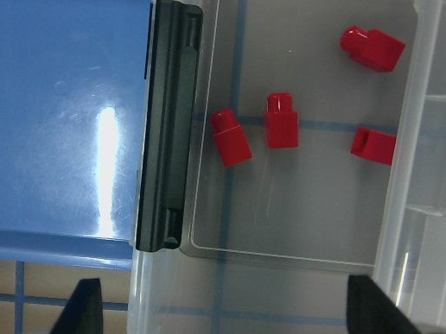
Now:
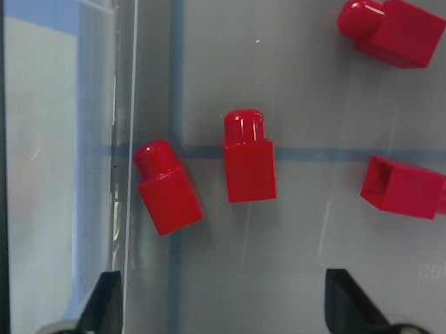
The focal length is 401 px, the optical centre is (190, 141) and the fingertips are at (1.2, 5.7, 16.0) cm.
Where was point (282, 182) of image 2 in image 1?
[301, 140]
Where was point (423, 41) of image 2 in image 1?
[389, 56]
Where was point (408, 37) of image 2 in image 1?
[381, 53]
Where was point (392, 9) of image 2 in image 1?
[373, 35]
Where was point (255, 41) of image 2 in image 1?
[288, 51]
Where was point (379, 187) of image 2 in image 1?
[361, 146]
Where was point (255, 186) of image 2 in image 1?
[285, 138]
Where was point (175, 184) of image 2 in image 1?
[236, 135]
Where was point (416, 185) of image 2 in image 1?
[382, 143]
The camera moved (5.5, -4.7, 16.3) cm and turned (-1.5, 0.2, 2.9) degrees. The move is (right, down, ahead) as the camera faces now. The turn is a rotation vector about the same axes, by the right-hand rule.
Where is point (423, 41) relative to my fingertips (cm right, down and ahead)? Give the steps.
In image 1: (389, 56)
Lens distortion: small
With the camera's turn undone = (389, 56) rotated by (1.5, -0.2, -2.9) degrees = (384, 35)
Disparity in x = 384 - 423 = -39 px
Pixels from centre = 384 - 190 = 194 px
Depth = (focal length · move right - pixels from centre · move ahead) / disparity = (401 · 5.5 - 194 · 16.3) / (-39) = (2205.5 - 3162.2) / (-39) = -956.7 / (-39) = 24.5 cm
Right of the camera = (x - centre x) · depth / focal length = (423 - 190) · 24.5 / 401 = 14.2 cm
Down from the camera = (y - centre y) · depth / focal length = (41 - 141) · 24.5 / 401 = -6.1 cm
Offset = (right, down, depth) - fingertips = (14.2, -6.1, 24.5) - (1.2, 5.7, 16.0) = (13.0, -11.8, 8.5) cm
If I closed now, would that point be between the fingertips? no
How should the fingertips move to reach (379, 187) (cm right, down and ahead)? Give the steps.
In image 1: (361, 146)
Lens distortion: small
With the camera's turn undone = (361, 146) rotated by (1.5, -0.2, -2.9) degrees = (359, 127)
Disparity in y = 127 - 187 = -60 px
Pixels from centre = 127 - 141 = -14 px
Depth = (focal length · move down - pixels from centre · move ahead) / disparity = (401 · (-4.7) - (-14) · 16.3) / (-60) = (-1884.7 - (-228.2)) / (-60) = -1656.5 / (-60) = 27.6 cm
Right of the camera = (x - centre x) · depth / focal length = (379 - 190) · 27.6 / 401 = 13.0 cm
Down from the camera = (y - centre y) · depth / focal length = (187 - 141) · 27.6 / 401 = 3.2 cm
Offset = (right, down, depth) - fingertips = (13.0, 3.2, 27.6) - (1.2, 5.7, 16.0) = (11.8, -2.5, 11.6) cm
If I closed now, would that point be between the fingertips? no
